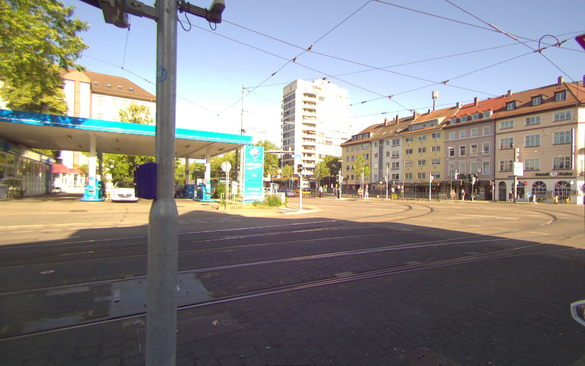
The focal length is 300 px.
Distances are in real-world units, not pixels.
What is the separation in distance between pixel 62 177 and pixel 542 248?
56.5 meters

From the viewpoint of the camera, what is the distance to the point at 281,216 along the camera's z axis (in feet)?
44.9

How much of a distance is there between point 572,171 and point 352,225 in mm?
53176

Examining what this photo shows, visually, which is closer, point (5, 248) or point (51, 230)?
point (5, 248)

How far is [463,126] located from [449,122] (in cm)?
301

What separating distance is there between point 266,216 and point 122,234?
682cm

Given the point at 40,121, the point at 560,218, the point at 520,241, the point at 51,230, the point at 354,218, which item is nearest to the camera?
the point at 520,241

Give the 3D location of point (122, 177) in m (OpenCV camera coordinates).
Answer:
(-28.14, -1.15, 48.85)

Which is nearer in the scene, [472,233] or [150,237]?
[150,237]

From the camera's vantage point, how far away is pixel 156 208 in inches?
650

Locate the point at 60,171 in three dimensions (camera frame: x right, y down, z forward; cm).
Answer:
(-3492, -189, 4465)

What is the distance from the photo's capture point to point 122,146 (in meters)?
29.3

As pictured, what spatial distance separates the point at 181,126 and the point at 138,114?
3495cm

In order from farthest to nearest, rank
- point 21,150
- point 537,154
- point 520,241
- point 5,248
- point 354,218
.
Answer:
point 537,154, point 21,150, point 354,218, point 520,241, point 5,248

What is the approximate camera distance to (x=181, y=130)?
2152 cm

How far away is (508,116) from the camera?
52865 millimetres

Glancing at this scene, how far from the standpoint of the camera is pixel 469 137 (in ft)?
192

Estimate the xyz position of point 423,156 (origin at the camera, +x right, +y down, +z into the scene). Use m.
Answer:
(28.93, -6.12, 67.45)

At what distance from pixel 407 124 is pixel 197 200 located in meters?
61.2

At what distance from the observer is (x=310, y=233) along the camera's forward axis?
8541mm

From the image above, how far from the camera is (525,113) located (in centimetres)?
5061

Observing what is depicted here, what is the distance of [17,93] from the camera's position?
4102 cm

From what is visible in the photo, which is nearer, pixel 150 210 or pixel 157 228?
pixel 157 228
